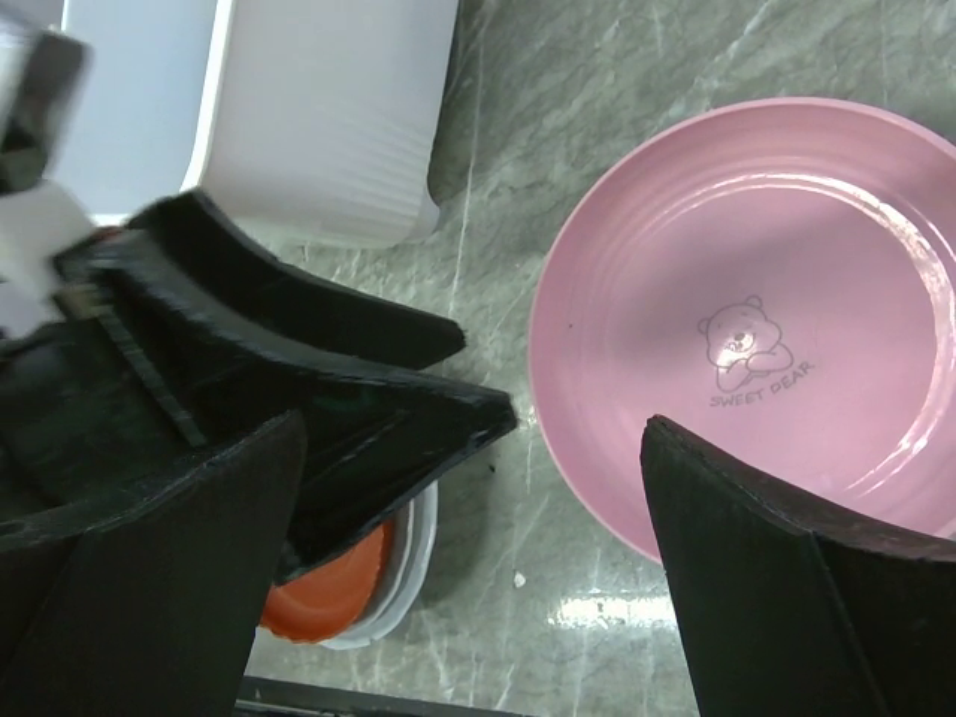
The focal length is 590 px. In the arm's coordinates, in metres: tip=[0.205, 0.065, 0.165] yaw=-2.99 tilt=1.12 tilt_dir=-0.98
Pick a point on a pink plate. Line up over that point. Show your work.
Pink plate: pixel (749, 283)
Where the gripper would land: (712, 415)
Offset right in the picture ~ 0.018 m
Offset up in the picture ~ 0.060 m
Picture right, in the arm's axes = (cos(yaw), sin(yaw)) = (cos(-2.99), sin(-2.99)) = (-0.989, -0.151)
Picture up, in the arm's axes = (-sin(yaw), cos(yaw)) = (0.151, -0.989)
Move = offset right * picture right + offset up * picture up = 0.018 * (-0.989, -0.151) + 0.060 * (0.151, -0.989) = (-0.009, -0.062) m
New position = tip + move = (0.205, 0.065) + (-0.009, -0.062) = (0.196, 0.003) m
Length of the move = sqrt((-0.009)**2 + (-0.062)**2) = 0.063 m
Lined up to begin with (within 0.02 m)? 0.063 >= 0.02, so no
